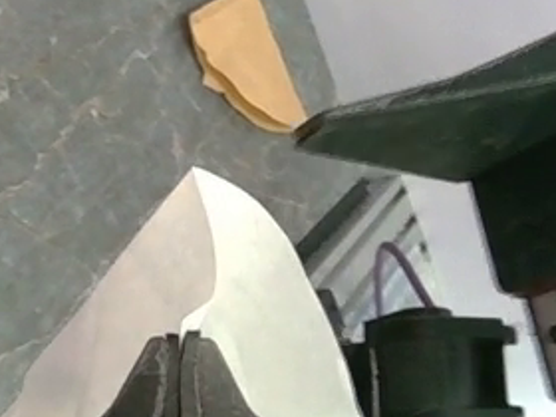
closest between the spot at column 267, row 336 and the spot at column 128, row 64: The spot at column 267, row 336.
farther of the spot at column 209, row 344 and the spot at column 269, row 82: The spot at column 269, row 82.
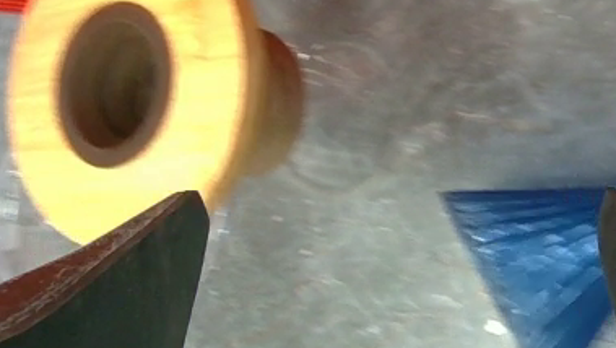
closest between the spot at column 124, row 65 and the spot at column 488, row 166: The spot at column 124, row 65.
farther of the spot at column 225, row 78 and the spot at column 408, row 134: The spot at column 408, row 134.
